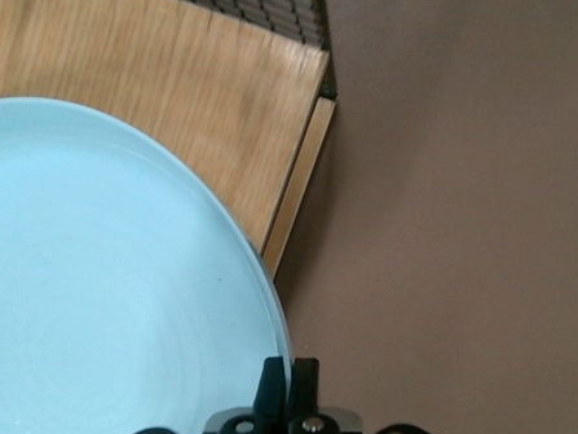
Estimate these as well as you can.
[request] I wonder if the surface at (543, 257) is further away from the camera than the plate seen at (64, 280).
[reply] yes
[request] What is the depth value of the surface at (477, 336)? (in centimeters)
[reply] 34.9 cm
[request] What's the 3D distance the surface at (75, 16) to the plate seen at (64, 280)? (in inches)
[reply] 3.9 in
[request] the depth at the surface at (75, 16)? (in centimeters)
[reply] 19.2 cm
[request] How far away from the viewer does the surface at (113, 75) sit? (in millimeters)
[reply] 193 mm
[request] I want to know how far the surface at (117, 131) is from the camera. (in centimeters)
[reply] 16.5 cm
